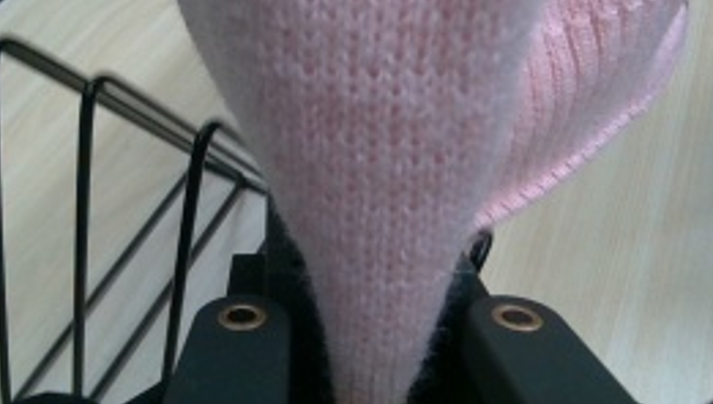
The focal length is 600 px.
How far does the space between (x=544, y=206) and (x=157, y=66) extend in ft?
0.869

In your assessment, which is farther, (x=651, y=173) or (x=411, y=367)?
(x=651, y=173)

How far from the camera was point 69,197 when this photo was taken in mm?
334

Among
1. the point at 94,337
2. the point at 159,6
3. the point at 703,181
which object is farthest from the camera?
the point at 159,6

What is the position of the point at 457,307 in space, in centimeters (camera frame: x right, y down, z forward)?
(1.3, 1.4, 8.3)

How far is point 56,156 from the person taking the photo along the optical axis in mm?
349

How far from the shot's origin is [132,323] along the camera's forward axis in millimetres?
294

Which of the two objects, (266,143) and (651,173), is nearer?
(266,143)

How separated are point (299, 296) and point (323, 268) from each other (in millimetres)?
15

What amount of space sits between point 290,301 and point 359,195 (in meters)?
0.027

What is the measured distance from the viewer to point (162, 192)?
338 millimetres

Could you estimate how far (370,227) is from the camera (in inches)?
2.54

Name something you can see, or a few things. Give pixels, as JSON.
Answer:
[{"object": "rack", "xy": [80, 217]}]

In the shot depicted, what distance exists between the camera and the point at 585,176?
0.359 m

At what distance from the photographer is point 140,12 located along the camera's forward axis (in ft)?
1.397

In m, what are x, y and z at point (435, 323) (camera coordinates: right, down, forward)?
(0.010, 0.016, 0.081)

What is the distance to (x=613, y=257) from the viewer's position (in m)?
0.330
